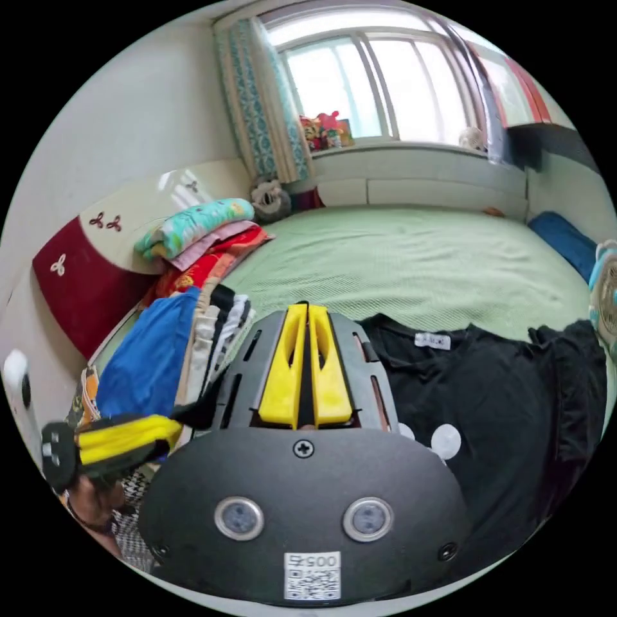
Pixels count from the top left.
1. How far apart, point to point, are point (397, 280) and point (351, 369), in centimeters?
38.6 cm
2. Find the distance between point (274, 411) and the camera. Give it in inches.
2.4 in
